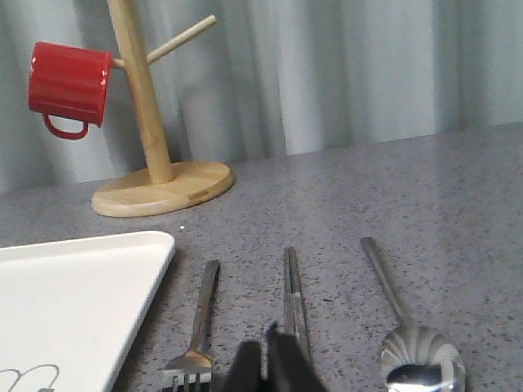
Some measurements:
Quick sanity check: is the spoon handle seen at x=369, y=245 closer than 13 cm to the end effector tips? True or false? false
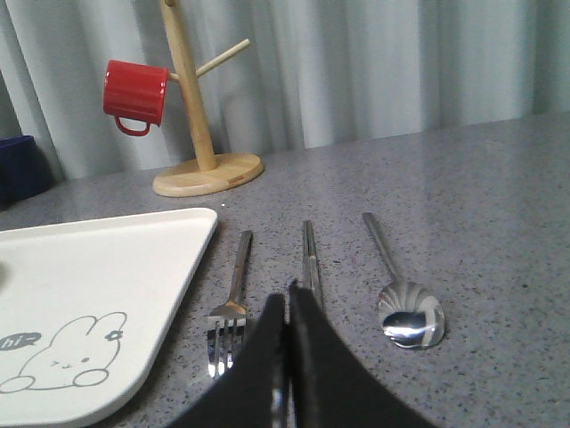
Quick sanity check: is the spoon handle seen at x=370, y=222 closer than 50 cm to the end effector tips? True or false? true
